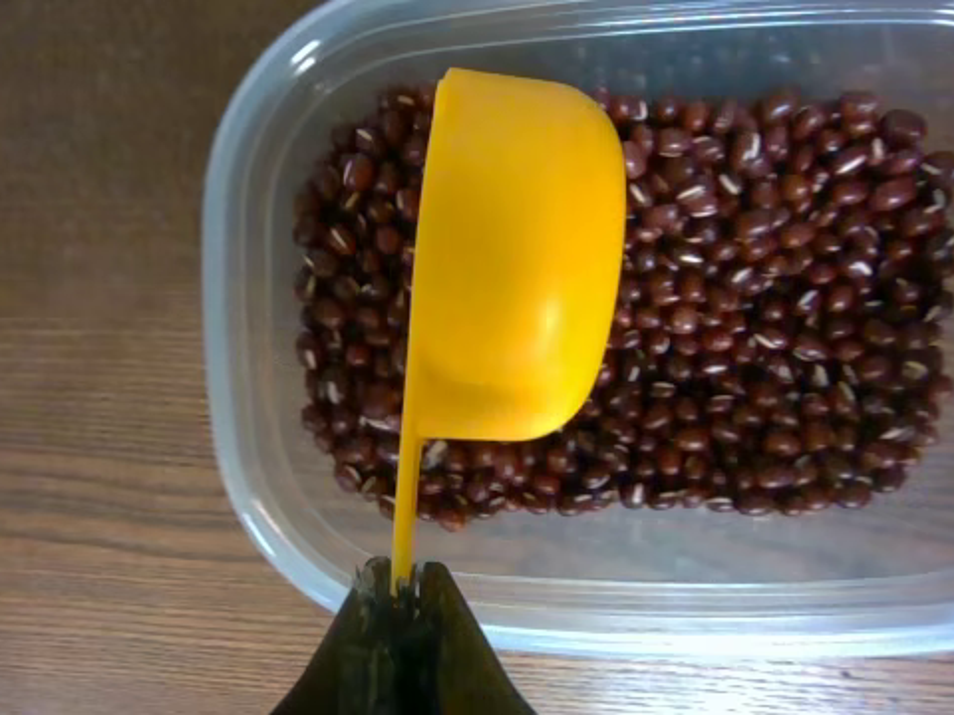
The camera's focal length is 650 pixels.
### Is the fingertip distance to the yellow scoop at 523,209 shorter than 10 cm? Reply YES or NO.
YES

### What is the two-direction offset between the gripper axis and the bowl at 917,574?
It's 13.9 cm to the right and 5.7 cm down.

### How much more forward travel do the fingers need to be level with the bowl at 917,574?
Something like 6.5 cm.

